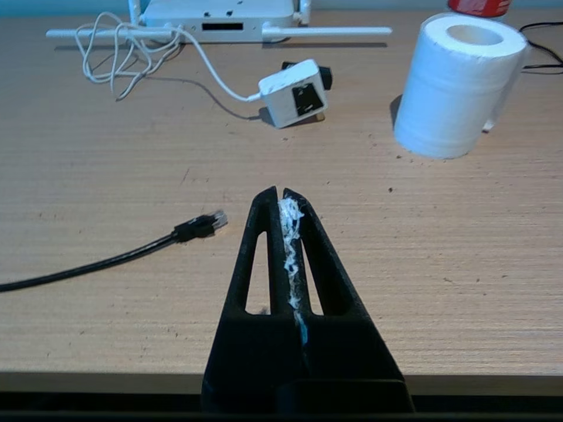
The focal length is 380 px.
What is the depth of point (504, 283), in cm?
28.1
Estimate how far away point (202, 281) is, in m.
0.284
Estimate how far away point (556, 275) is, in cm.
28.5
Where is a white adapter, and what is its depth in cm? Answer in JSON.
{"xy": [291, 89], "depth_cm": 38.1}
